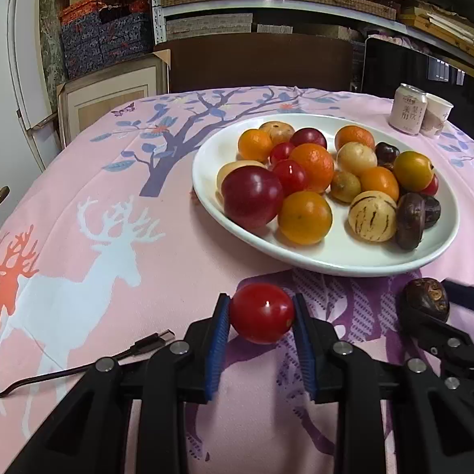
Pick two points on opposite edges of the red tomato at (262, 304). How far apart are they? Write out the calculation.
Real span ≈ 2.9 cm
Opposite edges: (262, 282), (262, 344)
Apparent span = 344 − 282 = 62 px
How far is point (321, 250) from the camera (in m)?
0.18
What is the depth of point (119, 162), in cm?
27.5
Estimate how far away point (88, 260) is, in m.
0.17
